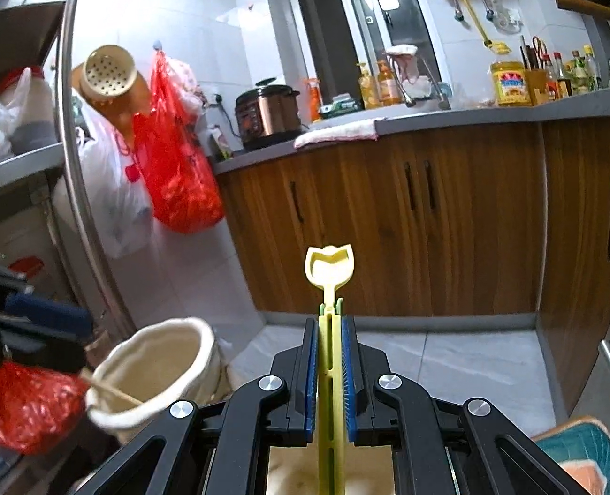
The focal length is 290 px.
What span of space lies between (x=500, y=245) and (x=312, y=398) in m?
0.920

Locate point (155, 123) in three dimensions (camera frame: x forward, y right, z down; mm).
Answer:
(742, -462, -376)

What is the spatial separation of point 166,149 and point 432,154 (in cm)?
80.9

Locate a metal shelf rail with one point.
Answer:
[78, 181]

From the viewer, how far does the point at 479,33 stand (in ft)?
2.900

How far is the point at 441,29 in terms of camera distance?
985mm

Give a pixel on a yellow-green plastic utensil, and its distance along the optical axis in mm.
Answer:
(330, 345), 115 mm

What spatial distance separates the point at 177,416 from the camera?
0.206 feet

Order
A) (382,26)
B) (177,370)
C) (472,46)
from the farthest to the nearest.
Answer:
(382,26) > (472,46) > (177,370)

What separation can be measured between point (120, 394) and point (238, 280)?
45.85 inches

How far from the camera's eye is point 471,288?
0.859m

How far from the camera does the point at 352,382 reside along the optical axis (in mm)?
80

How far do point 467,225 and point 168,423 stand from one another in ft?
3.004

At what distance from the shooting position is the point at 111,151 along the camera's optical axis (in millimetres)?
602

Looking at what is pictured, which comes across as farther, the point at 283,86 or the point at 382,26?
the point at 382,26

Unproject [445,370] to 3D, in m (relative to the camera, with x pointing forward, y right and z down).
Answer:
(0.818, 0.461, 0.411)

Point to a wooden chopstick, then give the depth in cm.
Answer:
[113,392], 11.5 cm

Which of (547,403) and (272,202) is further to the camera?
(272,202)

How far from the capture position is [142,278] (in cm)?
83.1

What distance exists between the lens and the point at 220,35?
1153 millimetres
